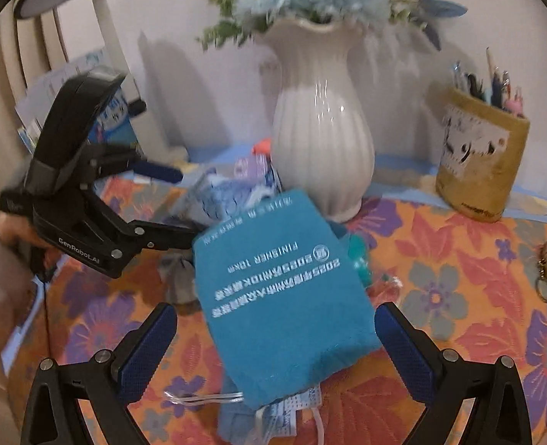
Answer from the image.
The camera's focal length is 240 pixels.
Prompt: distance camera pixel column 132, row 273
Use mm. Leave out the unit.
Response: 216

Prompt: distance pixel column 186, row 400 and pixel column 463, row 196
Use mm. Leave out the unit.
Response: 305

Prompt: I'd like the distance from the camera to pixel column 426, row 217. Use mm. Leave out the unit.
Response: 196

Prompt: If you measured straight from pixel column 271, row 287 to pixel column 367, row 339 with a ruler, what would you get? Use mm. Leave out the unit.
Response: 64

